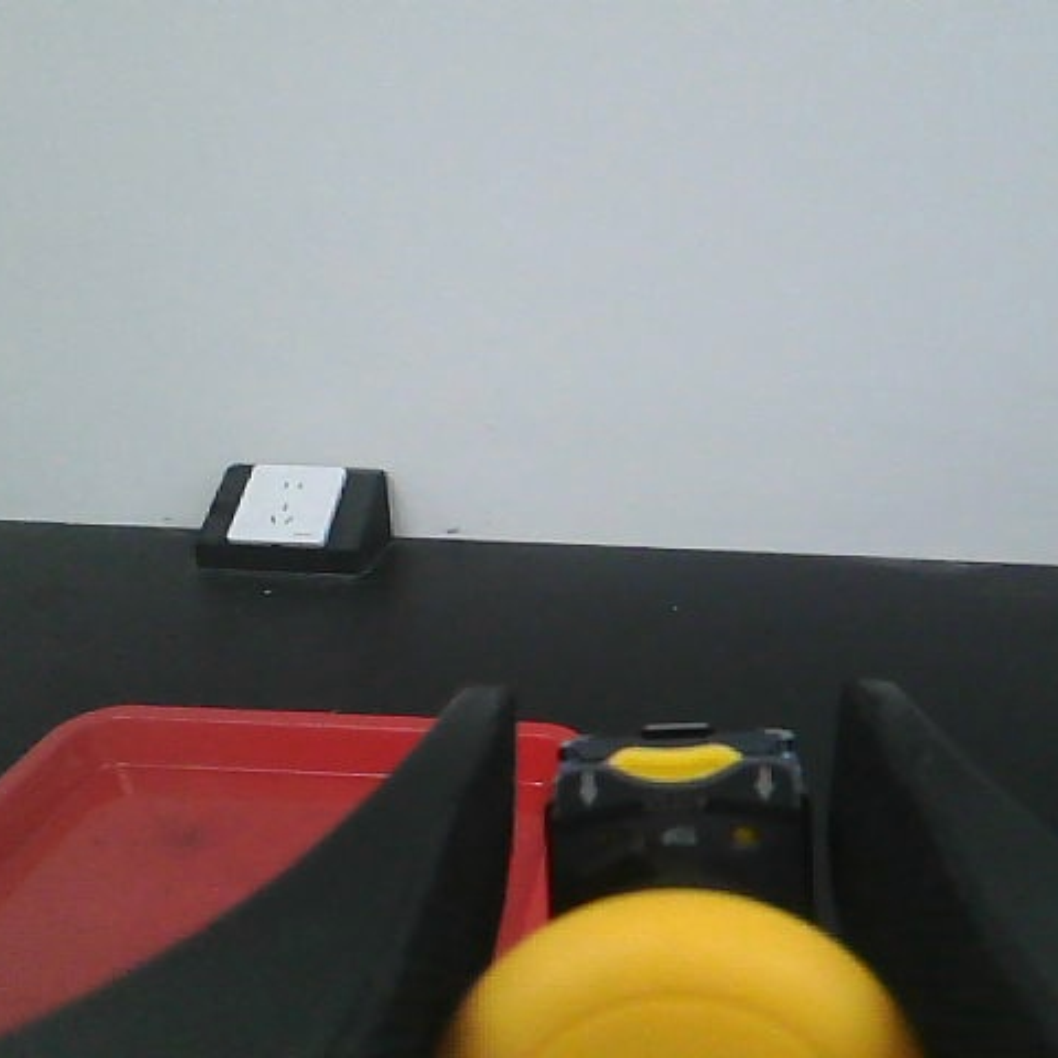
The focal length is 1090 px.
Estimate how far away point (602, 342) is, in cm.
96.8
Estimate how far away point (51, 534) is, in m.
1.03
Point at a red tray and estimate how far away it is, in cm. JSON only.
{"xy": [144, 816], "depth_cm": 63.9}
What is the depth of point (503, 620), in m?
0.89
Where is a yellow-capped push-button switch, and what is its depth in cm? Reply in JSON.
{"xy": [644, 761], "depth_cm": 11.1}
